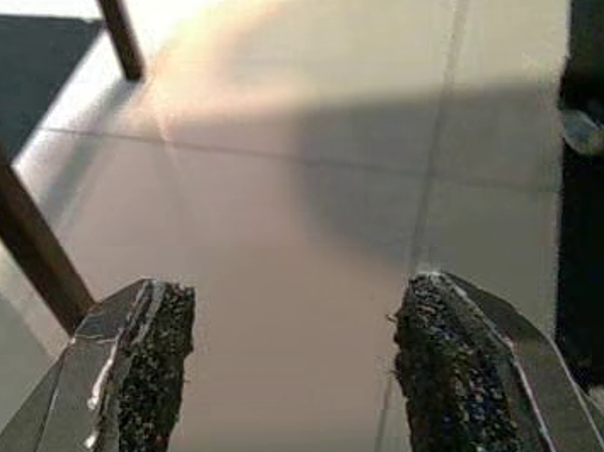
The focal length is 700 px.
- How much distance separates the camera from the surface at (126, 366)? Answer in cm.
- I'd estimate 8.3 cm.
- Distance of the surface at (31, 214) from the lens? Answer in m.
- Roughly 0.776 m from the viewpoint.
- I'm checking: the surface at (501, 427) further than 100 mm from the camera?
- no
